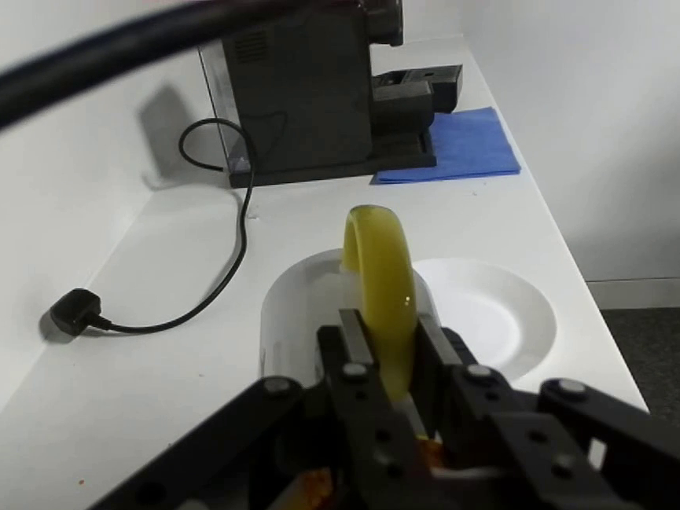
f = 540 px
the plug at [75, 311] or the yellow handle at [376, 250] nearer camera:
the yellow handle
